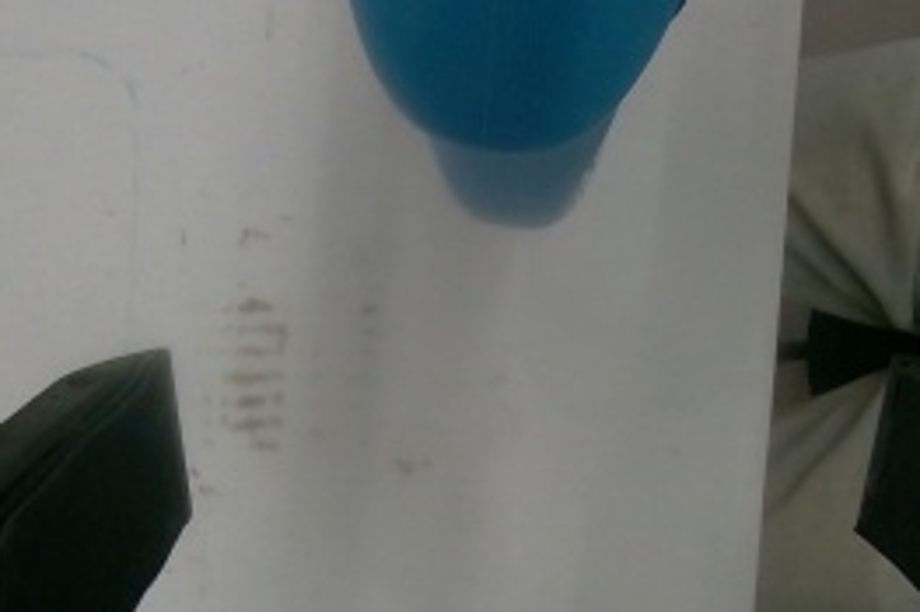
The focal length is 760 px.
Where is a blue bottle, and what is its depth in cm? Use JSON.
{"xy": [512, 26], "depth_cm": 9.7}
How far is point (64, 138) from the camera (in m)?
0.366
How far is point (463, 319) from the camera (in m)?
0.349
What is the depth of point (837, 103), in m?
0.444
